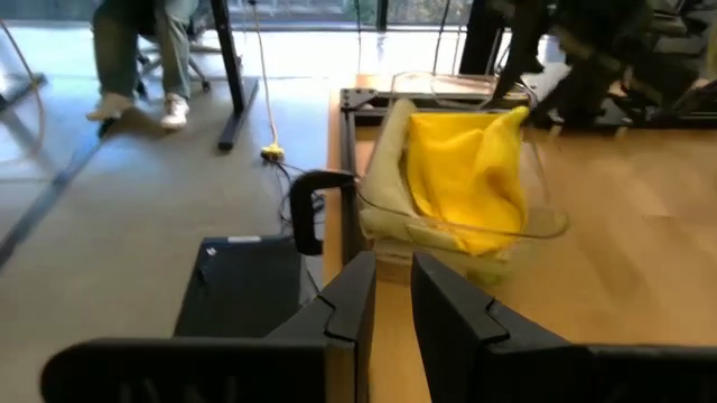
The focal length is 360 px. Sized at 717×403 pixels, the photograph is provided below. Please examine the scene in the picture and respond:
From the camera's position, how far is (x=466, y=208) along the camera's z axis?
327 millimetres

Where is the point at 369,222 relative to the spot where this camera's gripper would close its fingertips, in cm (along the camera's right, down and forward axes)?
(-0.4, -0.5, 19.6)

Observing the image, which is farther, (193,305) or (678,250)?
(193,305)

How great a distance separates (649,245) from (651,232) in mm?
26

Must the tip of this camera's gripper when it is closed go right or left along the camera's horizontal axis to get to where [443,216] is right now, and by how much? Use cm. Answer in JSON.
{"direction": "right", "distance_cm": 6.2}

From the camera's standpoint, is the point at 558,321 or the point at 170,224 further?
the point at 170,224

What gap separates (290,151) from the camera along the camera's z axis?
1881 millimetres

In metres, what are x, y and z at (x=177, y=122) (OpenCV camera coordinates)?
(-1.000, -0.450, 1.959)

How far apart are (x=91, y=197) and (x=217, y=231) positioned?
2.071 ft

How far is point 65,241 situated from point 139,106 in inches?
40.68

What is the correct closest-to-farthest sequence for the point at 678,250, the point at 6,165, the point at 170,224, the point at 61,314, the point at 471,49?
the point at 678,250 → the point at 471,49 → the point at 61,314 → the point at 170,224 → the point at 6,165

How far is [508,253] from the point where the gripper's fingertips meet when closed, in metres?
0.226

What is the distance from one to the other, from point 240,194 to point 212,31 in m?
1.303

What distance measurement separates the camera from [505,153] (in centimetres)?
34.2

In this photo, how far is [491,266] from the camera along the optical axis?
312 millimetres

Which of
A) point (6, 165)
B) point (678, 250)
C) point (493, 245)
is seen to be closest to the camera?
point (493, 245)

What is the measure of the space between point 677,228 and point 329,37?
9.879ft

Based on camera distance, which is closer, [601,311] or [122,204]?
[601,311]

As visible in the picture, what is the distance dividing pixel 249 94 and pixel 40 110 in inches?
45.69

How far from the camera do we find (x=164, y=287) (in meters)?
1.274

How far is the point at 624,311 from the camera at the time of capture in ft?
1.108

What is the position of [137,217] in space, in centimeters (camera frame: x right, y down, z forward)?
(-94.0, 5.2, 150.8)

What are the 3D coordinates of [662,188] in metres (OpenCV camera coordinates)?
(0.394, -0.022, 0.470)

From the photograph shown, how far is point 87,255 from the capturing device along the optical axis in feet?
4.451

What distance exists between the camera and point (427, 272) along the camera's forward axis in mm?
87

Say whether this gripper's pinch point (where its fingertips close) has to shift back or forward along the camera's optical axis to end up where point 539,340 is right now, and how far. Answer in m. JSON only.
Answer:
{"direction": "back", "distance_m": 0.052}

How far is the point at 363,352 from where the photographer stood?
7.1cm
